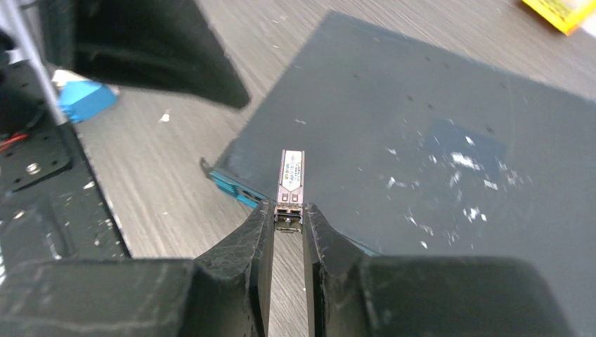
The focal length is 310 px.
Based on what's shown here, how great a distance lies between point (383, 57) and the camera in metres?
0.376

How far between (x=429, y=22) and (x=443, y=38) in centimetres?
3.8

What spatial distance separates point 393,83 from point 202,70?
10.95 inches

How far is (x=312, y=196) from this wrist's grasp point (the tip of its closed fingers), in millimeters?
144

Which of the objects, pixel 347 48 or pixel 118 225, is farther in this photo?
pixel 347 48

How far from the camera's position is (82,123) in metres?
0.379

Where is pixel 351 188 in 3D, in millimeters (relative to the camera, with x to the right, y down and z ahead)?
(55, 16, 296)

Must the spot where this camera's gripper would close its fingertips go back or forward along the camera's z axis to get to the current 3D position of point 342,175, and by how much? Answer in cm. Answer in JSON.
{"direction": "forward", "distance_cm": 15.3}

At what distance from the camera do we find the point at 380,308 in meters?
0.032

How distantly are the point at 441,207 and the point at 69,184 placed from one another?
1.308ft

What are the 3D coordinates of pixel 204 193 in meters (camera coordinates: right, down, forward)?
(-0.100, 0.024, 0.338)

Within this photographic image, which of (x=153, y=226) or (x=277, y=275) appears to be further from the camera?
(x=153, y=226)

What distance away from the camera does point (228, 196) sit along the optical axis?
0.337 metres

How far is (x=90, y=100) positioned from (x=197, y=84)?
0.304m

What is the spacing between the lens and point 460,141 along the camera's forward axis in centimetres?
32.3

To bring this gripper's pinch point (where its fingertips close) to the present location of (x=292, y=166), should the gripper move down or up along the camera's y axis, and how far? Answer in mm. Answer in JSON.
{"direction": "up", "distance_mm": 21}

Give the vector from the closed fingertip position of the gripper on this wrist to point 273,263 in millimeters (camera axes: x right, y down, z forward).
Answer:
(-18, 74, 156)

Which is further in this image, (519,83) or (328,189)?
(519,83)

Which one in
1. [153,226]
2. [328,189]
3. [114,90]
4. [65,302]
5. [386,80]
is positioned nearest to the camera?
[65,302]

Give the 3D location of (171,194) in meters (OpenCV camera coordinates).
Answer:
(-0.136, 0.025, 0.337)

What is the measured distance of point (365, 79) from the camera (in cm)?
35.9

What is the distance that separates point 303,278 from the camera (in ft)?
0.982

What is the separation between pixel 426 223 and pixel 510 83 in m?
0.221

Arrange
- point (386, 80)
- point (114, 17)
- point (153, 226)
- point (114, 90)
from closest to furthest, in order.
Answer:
point (114, 17) → point (153, 226) → point (386, 80) → point (114, 90)

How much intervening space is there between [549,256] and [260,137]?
291mm

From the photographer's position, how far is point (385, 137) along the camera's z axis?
0.323 m

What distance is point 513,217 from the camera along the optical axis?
28.5 cm
